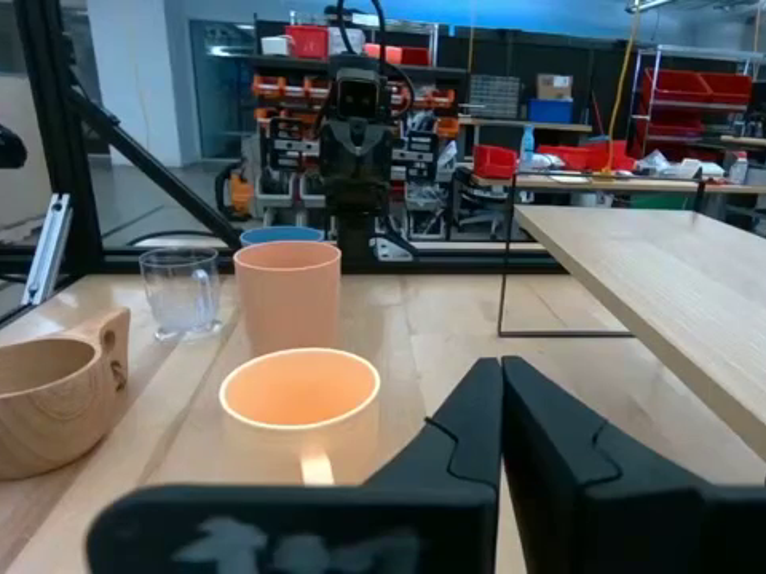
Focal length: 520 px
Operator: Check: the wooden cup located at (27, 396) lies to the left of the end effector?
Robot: Yes
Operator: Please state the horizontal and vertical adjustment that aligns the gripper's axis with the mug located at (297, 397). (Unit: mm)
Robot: Shift 104 mm left and 120 mm down.
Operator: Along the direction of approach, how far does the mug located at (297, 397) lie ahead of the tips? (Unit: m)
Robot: 0.180 m more.
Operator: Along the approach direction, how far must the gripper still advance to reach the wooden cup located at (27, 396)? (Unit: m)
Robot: Something like 0.168 m.
